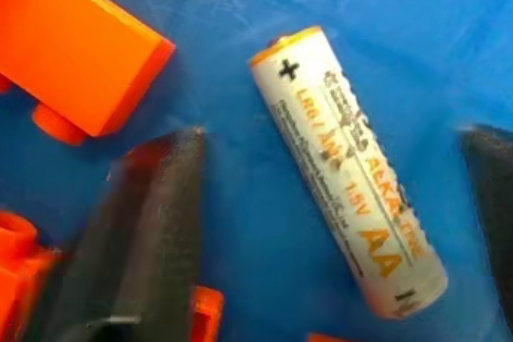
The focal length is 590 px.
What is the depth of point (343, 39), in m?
0.108
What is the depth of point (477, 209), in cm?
10.2
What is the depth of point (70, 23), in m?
0.093
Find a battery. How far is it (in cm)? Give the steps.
Location: (348, 172)
Opposite edges: (280, 40), (418, 309)
Span in the image = sqrt((418 - 280)^2 + (309 - 40)^2) = 302 px
Real span: about 5.3 cm
Distance from the camera = focal length * real span / span in the image = 590 * 5.3 / 302 = 10.4 cm
